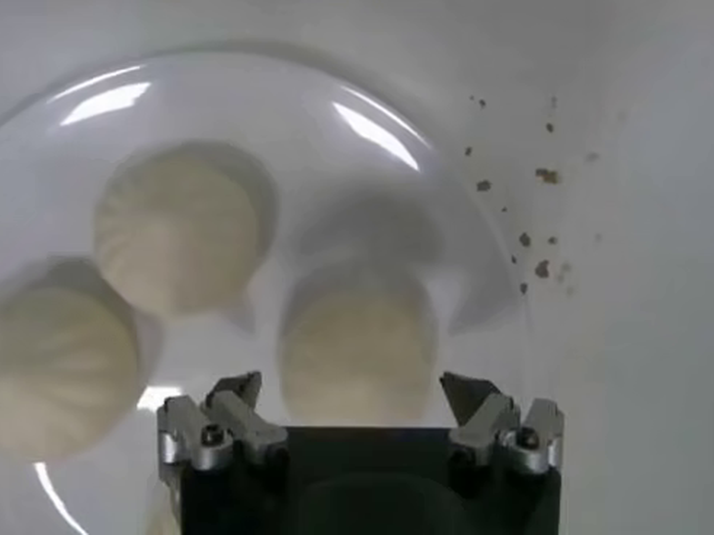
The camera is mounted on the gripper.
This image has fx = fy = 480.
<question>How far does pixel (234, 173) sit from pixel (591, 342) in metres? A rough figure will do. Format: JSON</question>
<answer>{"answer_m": 0.23}</answer>
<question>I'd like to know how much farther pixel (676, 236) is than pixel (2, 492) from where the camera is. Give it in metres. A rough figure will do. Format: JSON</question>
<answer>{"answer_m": 0.07}</answer>
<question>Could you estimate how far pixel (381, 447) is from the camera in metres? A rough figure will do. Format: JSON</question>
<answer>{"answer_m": 0.15}</answer>
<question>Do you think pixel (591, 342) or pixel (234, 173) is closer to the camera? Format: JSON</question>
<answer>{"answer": "pixel (234, 173)"}</answer>
